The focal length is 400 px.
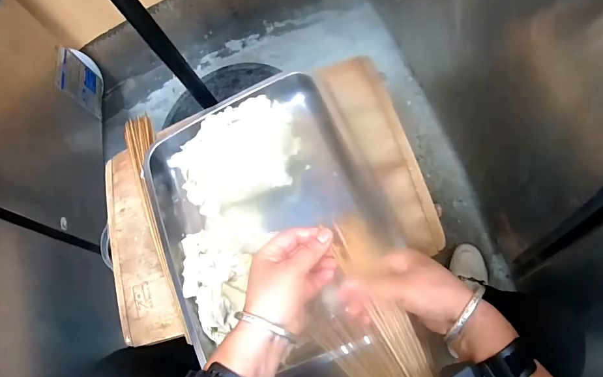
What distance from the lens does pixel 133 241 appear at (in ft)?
1.95

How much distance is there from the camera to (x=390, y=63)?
111.6 cm

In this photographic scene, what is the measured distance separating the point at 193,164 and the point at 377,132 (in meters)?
0.25

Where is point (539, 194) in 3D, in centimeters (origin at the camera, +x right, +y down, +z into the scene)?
(30.2, -0.3, 45.0)

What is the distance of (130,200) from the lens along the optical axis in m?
0.62

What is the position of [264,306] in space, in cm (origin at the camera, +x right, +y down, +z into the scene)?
(-3.3, 10.1, 33.6)

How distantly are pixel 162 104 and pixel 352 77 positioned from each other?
0.77m

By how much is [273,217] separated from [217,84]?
0.66m

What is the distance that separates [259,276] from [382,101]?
0.33m

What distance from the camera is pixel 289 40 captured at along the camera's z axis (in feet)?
3.88

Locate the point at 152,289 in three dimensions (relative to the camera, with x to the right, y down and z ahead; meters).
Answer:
(-0.224, 0.141, 0.555)

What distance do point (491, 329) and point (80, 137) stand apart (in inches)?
36.30

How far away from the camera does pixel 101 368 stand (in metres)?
0.46

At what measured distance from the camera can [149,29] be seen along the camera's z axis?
0.68m

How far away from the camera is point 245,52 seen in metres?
1.18

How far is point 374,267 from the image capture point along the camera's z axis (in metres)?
0.37

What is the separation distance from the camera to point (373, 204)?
20.35 inches
